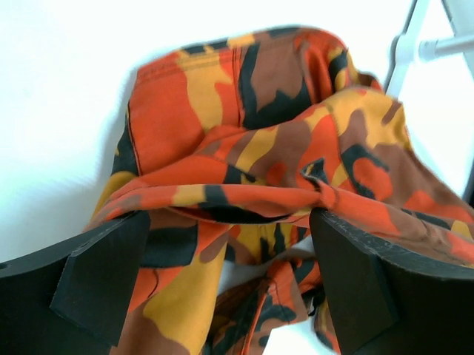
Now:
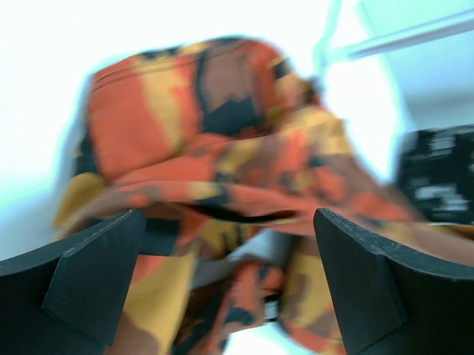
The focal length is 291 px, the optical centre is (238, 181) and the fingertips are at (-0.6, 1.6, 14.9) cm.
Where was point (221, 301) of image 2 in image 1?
[255, 302]
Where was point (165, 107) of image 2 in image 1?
[209, 104]
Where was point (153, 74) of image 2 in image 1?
[200, 68]
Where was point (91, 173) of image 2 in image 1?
[126, 172]
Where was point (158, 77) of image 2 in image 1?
[204, 71]
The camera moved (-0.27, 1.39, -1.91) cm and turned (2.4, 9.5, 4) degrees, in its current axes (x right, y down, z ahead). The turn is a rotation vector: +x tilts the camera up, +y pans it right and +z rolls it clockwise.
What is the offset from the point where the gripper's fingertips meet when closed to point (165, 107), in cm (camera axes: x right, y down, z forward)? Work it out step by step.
Match in image 1: (209, 104)
Lens distortion: small
Without the rotation = (209, 104) rotated by (-2.4, -9.5, -4) degrees = (154, 119)
Shift in y = 119 - 107 = 12 px
Pixels from centre = 119 - 181 = -62 px
Depth = (focal length * move down - pixels from centre * move ahead) / shift = (291 * 1.39 - (-62) * (-1.91)) / 12 = (404.49 - 118.42) / 12 = 286.07 / 12 = 23.8 cm
Right of the camera = (x - centre x) * depth / focal length = (165 - 238) * 23.8 / 291 = -6.0 cm
Down from the camera = (y - centre y) * depth / focal length = (107 - 181) * 23.8 / 291 = -6.1 cm
Offset = (right, down, depth) - fingertips = (-6.0, -6.1, 23.8) - (-0.6, 1.6, 14.9) = (-5.4, -7.7, 8.9) cm
Between the fingers? no
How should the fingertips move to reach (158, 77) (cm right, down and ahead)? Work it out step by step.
Match in image 1: (204, 71)
Lens distortion: small
Without the rotation = (204, 71) rotated by (-2.4, -9.5, -4) degrees = (147, 85)
Shift in x = 147 - 158 = -11 px
Pixels from centre = 147 - 238 = -91 px
Depth = (focal length * move right - pixels from centre * move ahead) / shift = (291 * (-0.27) - (-91) * (-1.91)) / (-11) = (-78.57 - 173.81) / (-11) = -252.38 / (-11) = 22.9 cm
Right of the camera = (x - centre x) * depth / focal length = (158 - 238) * 22.9 / 291 = -6.3 cm
Down from the camera = (y - centre y) * depth / focal length = (77 - 181) * 22.9 / 291 = -8.2 cm
Offset = (right, down, depth) - fingertips = (-6.3, -8.2, 22.9) - (-0.6, 1.6, 14.9) = (-5.7, -9.8, 8.0) cm
Between the fingers? no
